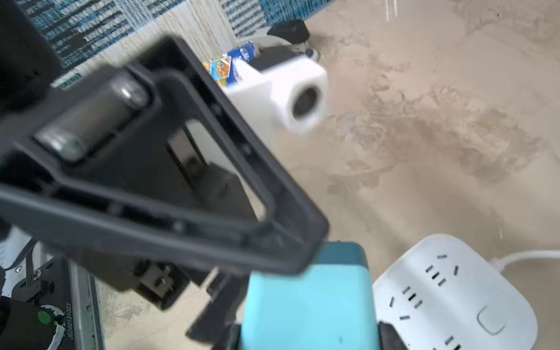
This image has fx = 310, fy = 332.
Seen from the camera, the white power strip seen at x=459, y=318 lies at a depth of 215mm.
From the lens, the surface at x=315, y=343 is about 83mm away.
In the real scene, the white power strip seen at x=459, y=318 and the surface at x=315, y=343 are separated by 187mm, point to point.
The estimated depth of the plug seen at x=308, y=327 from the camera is 87mm.
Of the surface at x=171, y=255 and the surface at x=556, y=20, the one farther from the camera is the surface at x=556, y=20.
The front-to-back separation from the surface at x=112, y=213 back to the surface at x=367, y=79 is 344mm.
